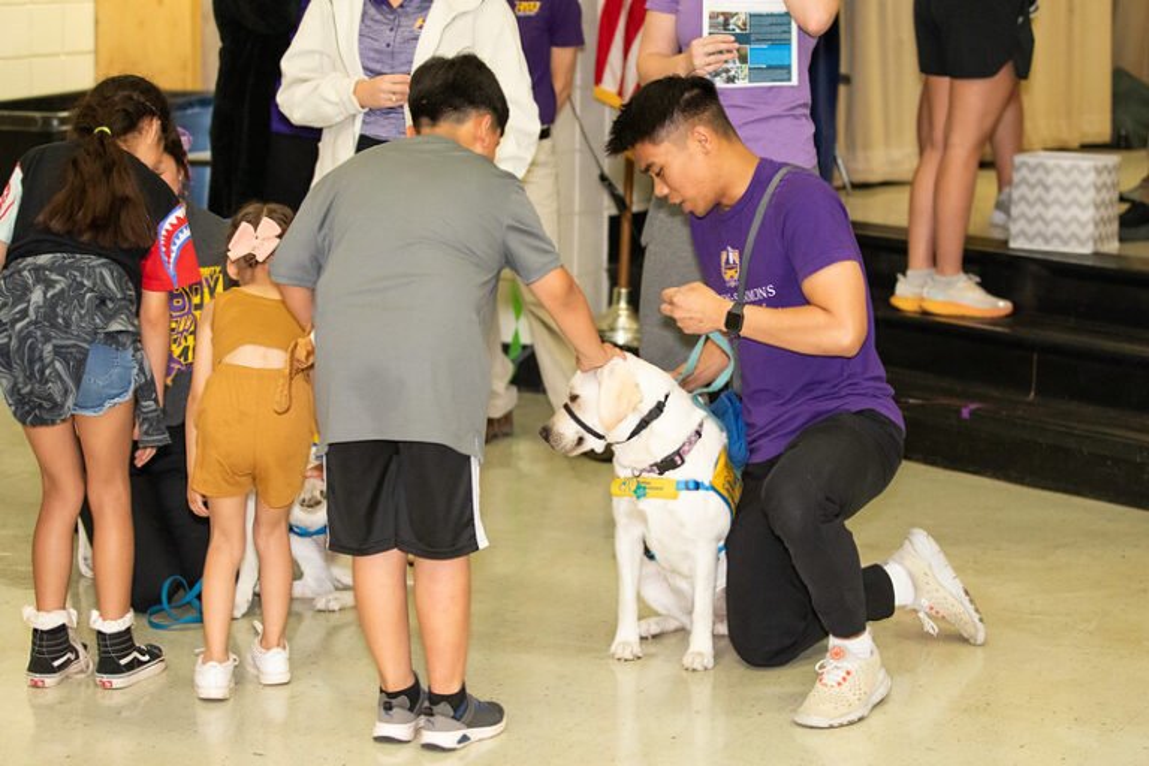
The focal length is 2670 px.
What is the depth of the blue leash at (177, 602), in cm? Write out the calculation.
Edge pixels: (146, 614), (201, 614)
Physical size ≈ 13.5 cm
Apparent size = 201 − 146 = 55 px
Distance = focal length × physical size / apparent size = 2670 × 13.5 / 55 = 655.4 cm
